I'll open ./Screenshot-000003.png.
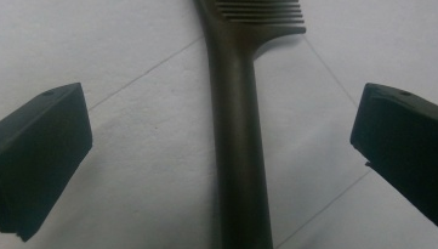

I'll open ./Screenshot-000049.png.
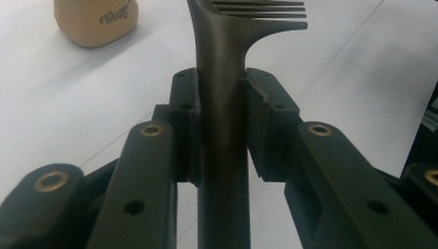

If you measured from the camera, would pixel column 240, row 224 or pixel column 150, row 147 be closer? pixel column 150, row 147
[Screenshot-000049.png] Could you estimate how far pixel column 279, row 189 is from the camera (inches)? around 9 inches
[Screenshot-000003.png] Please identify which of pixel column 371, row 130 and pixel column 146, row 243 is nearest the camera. pixel column 371, row 130
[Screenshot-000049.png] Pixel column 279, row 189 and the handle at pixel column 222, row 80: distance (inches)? around 6 inches
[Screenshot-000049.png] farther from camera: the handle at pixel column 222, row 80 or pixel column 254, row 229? pixel column 254, row 229
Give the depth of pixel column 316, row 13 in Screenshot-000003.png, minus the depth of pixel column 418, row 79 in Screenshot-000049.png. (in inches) -8 inches
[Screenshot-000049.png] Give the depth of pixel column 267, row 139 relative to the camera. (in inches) around 3 inches
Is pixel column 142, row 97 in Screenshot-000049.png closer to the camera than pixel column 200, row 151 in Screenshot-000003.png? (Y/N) N
